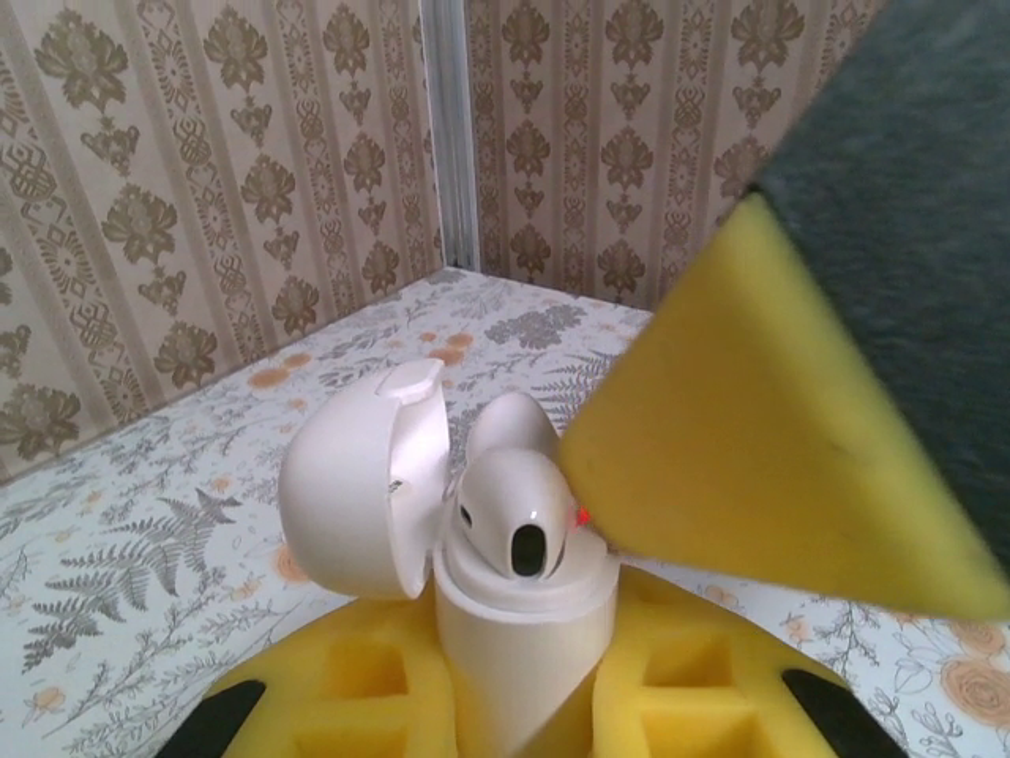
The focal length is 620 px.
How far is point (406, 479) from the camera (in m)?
0.068
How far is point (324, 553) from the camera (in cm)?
6.0
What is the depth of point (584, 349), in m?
0.658
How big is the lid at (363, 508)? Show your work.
Physical size ≈ 2.4 cm
Opposite edges: (363, 379), (363, 596)
Size in the image = 596 - 379 = 217 px
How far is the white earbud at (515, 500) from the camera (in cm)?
6.3
